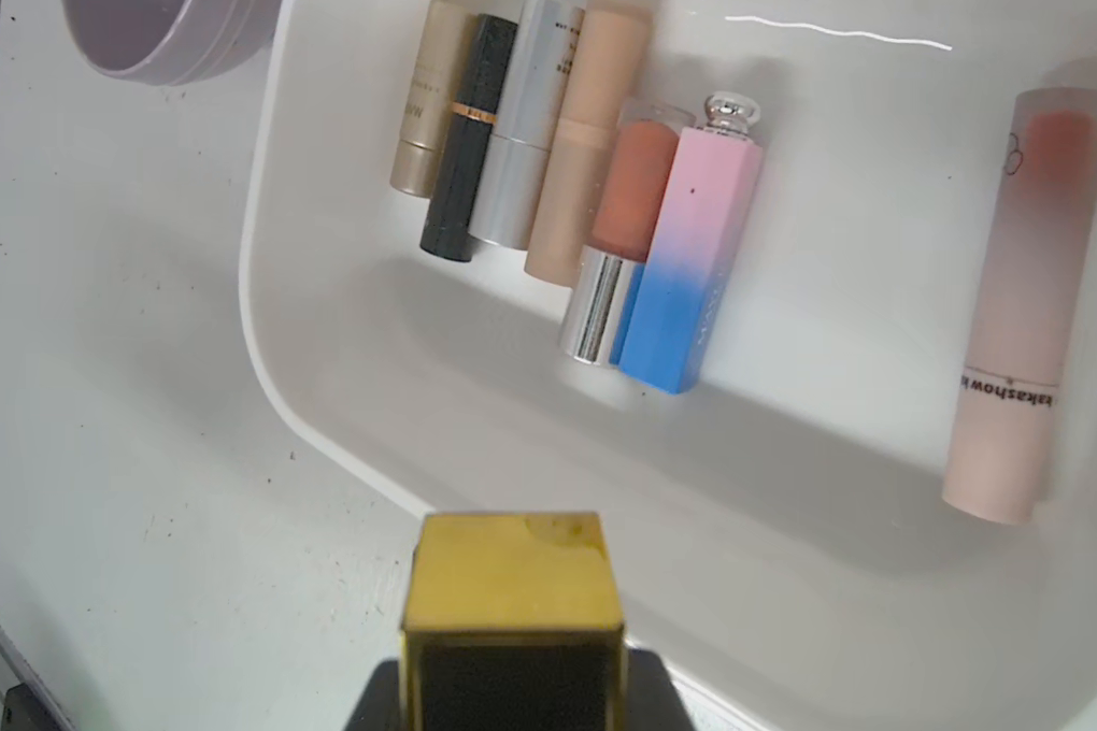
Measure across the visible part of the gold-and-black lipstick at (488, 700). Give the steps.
True size ≈ 2.3 cm
Edge pixels: (401, 700), (626, 700)
Apparent size = 626 − 401 = 225 px
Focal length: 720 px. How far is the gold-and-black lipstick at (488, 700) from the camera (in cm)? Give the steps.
Distance from the camera = focal length × true size ÷ apparent size = 720 × 2.3 ÷ 225 = 7.4 cm
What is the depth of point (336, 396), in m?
0.245
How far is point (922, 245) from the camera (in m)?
0.187
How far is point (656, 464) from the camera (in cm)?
22.8
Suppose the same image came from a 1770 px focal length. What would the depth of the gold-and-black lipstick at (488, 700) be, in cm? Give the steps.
Distance from the camera = focal length × true size ÷ apparent size = 1770 × 2.3 ÷ 225 = 18.1 cm
